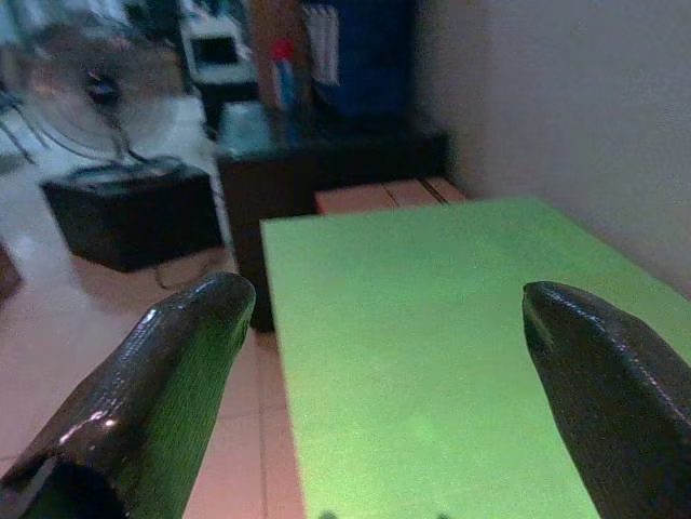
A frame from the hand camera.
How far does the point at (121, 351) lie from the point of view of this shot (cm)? 7.0
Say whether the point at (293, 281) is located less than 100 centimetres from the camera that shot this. Yep.
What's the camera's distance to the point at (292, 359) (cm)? 41.1
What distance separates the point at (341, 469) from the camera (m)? 0.321
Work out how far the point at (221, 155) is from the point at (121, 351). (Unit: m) 0.888
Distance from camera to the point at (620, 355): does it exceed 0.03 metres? Yep.
